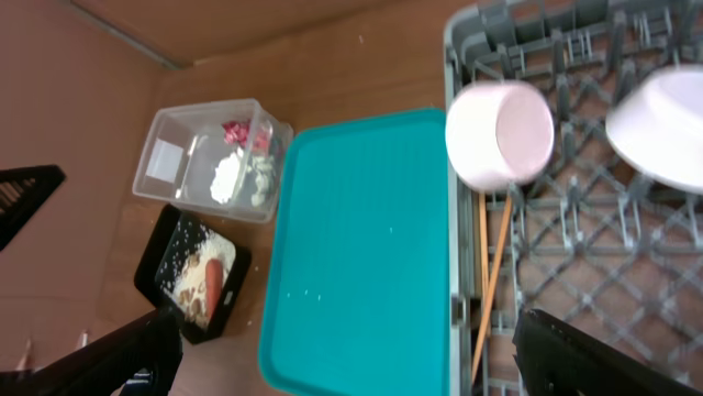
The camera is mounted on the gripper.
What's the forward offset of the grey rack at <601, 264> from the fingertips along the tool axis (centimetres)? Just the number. 23.1
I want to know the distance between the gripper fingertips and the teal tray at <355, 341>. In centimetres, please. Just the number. 42.6
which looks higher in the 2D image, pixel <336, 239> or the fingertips pixel <336, 239>
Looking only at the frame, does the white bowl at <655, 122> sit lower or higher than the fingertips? higher
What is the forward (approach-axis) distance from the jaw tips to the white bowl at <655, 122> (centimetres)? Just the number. 21.9
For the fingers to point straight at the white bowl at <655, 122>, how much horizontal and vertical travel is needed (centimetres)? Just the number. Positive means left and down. (-25.1, -0.6)
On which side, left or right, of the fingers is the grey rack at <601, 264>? right
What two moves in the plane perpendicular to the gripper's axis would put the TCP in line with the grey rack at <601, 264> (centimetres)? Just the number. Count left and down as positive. (-25.8, 14.3)
